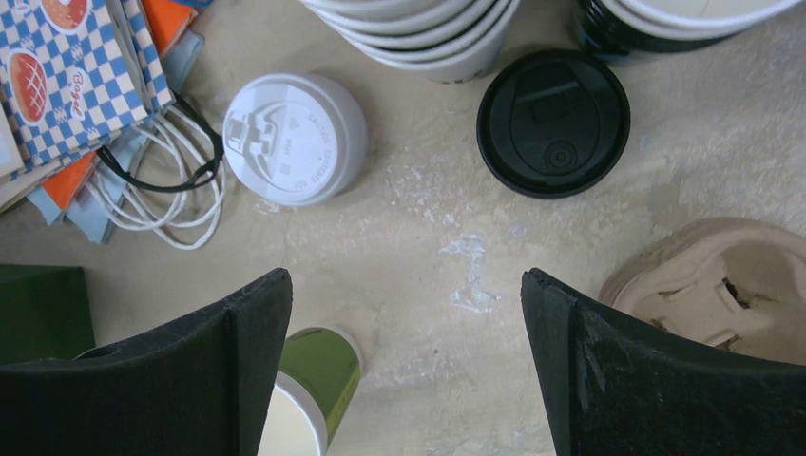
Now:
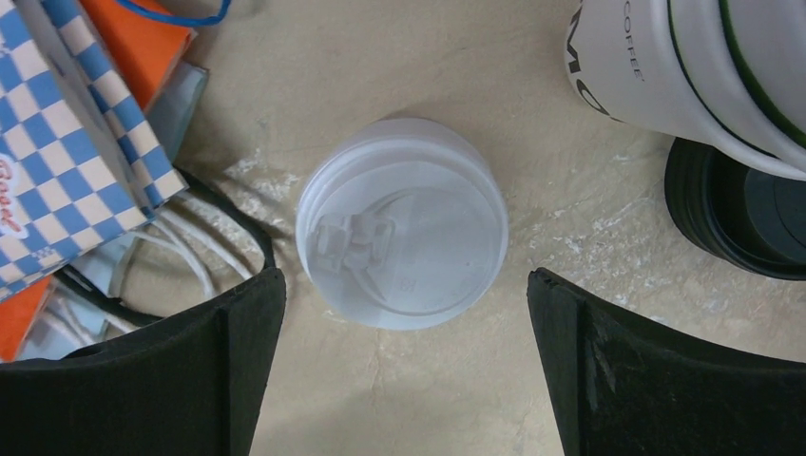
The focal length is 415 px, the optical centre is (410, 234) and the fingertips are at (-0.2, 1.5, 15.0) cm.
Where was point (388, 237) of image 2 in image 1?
[273, 135]
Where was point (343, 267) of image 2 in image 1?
[247, 152]
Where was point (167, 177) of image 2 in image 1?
[163, 92]
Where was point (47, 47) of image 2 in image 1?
[113, 11]
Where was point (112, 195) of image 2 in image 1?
[131, 97]
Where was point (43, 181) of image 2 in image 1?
[97, 86]
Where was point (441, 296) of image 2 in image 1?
[306, 180]
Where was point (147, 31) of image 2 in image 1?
[169, 9]
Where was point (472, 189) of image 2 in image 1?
[321, 107]
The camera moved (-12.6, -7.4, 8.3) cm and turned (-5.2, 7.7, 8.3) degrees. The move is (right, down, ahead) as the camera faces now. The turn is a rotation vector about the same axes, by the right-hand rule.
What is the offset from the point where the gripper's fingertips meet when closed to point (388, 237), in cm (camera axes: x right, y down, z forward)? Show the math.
Match in image 1: (273, 135)
Lens distortion: small
With the camera's turn undone = (273, 135) rotated by (5.2, -7.7, -8.3) degrees = (186, 114)
Parallax in x = 186 - 388 = -202 px
Pixels from centre = 186 - 410 = -224 px
Depth = (focal length * move right - pixels from centre * move ahead) / parallax = (415 * (-12.6) - (-224) * 8.3) / (-202) = (-5229 - (-1859.2)) / (-202) = -3369.8 / (-202) = 16.7 cm
Right of the camera = (x - centre x) * depth / focal length = (388 - 410) * 16.7 / 415 = -0.9 cm
Down from the camera = (y - centre y) * depth / focal length = (237 - 234) * 16.7 / 415 = 0.1 cm
Offset = (right, down, depth) - fingertips = (-0.9, 0.1, 16.7) - (-0.2, 1.5, 15.0) = (-0.7, -1.4, 1.7) cm
Between the fingers? no
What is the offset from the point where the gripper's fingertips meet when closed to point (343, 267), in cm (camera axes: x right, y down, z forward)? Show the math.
Match in image 1: (247, 152)
Lens distortion: small
With the camera's turn undone = (247, 152) rotated by (5.2, -7.7, -8.3) degrees = (160, 136)
Parallax in x = 160 - 343 = -183 px
Pixels from centre = 160 - 410 = -250 px
Depth = (focal length * move right - pixels from centre * move ahead) / parallax = (415 * (-12.6) - (-250) * 8.3) / (-183) = (-5229 - (-2075)) / (-183) = -3154 / (-183) = 17.2 cm
Right of the camera = (x - centre x) * depth / focal length = (343 - 410) * 17.2 / 415 = -2.8 cm
Down from the camera = (y - centre y) * depth / focal length = (267 - 234) * 17.2 / 415 = 1.4 cm
Offset = (right, down, depth) - fingertips = (-2.8, 1.4, 17.2) - (-0.2, 1.5, 15.0) = (-2.6, -0.1, 2.2) cm
Between the fingers? no
